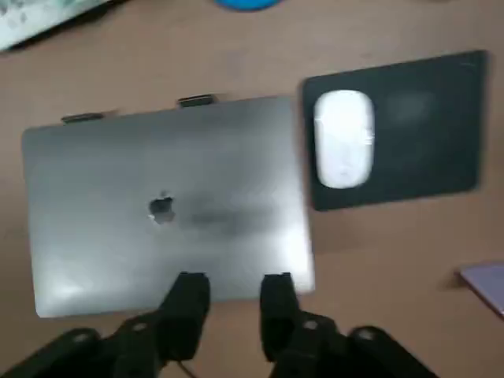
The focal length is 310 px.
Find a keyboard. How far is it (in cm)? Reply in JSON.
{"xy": [25, 19], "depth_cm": 30.8}
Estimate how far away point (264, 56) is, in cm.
34.3
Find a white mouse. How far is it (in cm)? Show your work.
Location: (343, 112)
Opposite edges: (344, 90), (344, 188)
Apparent span = 188 - 90 = 98 px
True span ≈ 11.4 cm
Distance from the camera = focal length * true span / apparent span = 310 * 11.4 / 98 = 36.1 cm
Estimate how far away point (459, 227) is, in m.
0.40
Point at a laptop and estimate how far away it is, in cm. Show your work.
Location: (142, 198)
Opposite edges: (29, 223), (302, 193)
Apparent span = sqrt((302 - 29)^2 + (223 - 193)^2) = 275 px
True span ≈ 30.6 cm
Distance from the camera = focal length * true span / apparent span = 310 * 30.6 / 275 = 34.5 cm
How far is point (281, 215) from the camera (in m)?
0.33
